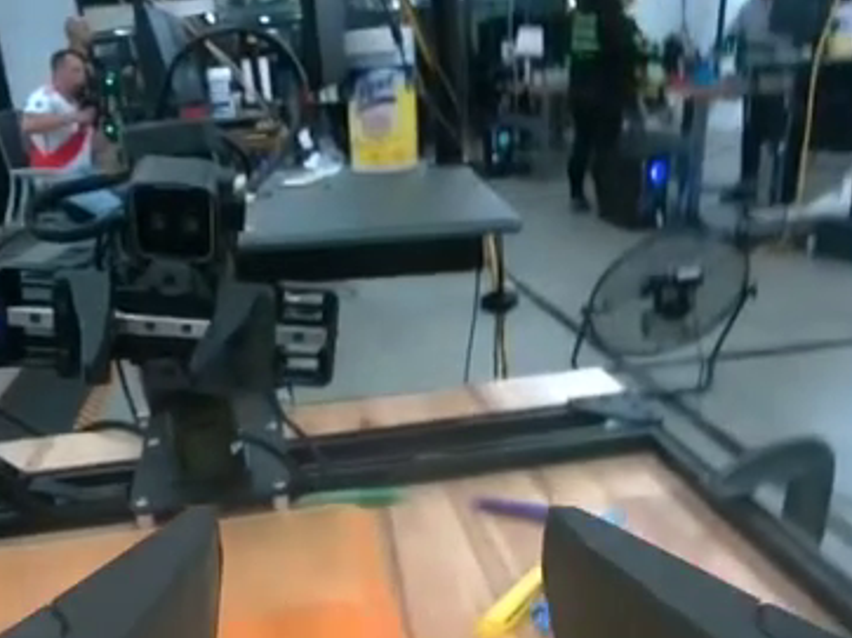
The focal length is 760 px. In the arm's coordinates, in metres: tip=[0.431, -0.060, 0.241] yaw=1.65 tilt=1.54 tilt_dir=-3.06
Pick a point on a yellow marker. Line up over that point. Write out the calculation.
Yellow marker: at (507, 613)
Where the gripper would land: below the image
Error right in the image ≈ 0.088 m
Error up in the image ≈ 0.291 m
Image right, in the arm's axes = (cos(yaw), sin(yaw)) = (cos(1.65), sin(1.65)) = (-0.079, 0.997)
Image up, in the arm's axes = (-sin(yaw), cos(yaw)) = (-0.997, -0.079)
Move = error right × image right + error up × image up = 0.088 × (-0.079, 0.997) + 0.291 × (-0.997, -0.079) = (-0.297, 0.065) m
Target = tip + move = (0.431, -0.060) + (-0.297, 0.065) = (0.134, 0.005) m
Length of the move = √((-0.297)² + 0.065²) = 0.304 m
Lined up to begin with (within 0.02 m)? 0.304 ≥ 0.02, so no
